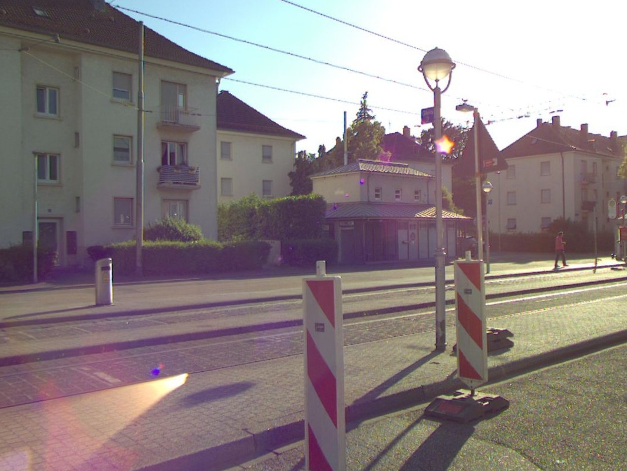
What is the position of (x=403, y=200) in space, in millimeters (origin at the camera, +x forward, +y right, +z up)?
(38076, 5818, 2170)

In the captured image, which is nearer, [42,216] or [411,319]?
[411,319]

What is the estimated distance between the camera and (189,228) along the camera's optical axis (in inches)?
1059

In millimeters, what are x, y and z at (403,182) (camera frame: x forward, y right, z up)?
(38226, 5878, 3334)

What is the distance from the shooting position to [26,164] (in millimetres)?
25242

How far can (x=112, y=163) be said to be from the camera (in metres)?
27.3

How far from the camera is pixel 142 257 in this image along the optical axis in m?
23.6

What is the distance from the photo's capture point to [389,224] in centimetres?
3528

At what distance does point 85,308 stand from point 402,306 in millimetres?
6884

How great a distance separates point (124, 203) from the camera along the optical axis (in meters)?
27.9

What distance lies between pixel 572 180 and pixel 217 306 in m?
56.0

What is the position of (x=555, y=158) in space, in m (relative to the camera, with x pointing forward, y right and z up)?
(62.27, 25.51, 7.80)

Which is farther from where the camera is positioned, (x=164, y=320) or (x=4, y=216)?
(x=4, y=216)

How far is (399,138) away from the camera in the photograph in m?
76.8

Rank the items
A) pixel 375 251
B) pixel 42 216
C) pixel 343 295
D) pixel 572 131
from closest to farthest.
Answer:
pixel 343 295 < pixel 42 216 < pixel 375 251 < pixel 572 131

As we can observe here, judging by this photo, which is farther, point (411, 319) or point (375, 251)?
point (375, 251)

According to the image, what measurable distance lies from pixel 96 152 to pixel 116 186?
174cm

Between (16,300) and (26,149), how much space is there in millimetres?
12226

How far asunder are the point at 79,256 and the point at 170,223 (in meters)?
4.47

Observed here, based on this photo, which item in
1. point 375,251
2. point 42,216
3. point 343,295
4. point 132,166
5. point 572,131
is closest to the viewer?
point 343,295

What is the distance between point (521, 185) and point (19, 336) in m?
62.4

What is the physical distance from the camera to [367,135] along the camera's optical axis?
63.4 m

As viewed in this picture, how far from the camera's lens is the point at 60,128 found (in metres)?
26.2
